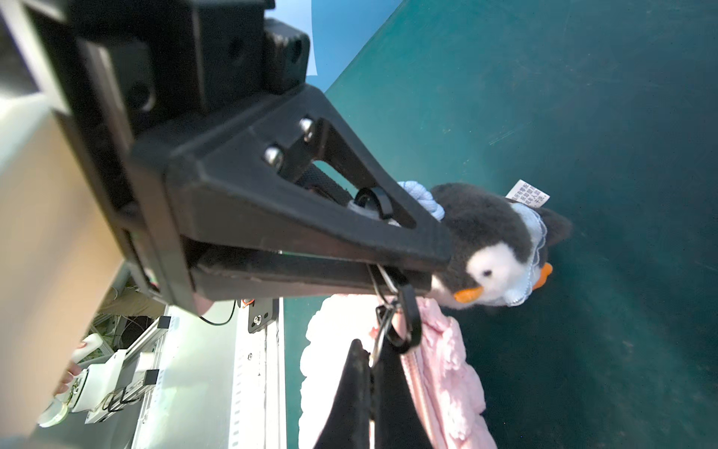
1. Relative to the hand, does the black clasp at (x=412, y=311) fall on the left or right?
My answer: right.
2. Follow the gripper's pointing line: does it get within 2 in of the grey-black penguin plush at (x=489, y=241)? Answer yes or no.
No.
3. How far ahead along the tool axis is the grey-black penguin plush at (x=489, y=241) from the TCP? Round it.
Approximately 0.03 m.
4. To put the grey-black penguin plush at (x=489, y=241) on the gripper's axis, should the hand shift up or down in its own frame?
Go up.
